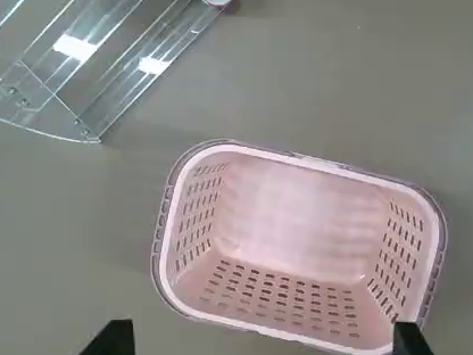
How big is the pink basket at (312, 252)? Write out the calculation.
Physical size: about 29.9 cm
Opposite edges: (159, 216), (436, 281)
Size in pixels = sqrt((436 - 159)^2 + (281 - 216)^2) = 285 px
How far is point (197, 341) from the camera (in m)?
0.665
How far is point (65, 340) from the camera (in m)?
0.670
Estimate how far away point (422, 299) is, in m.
0.463
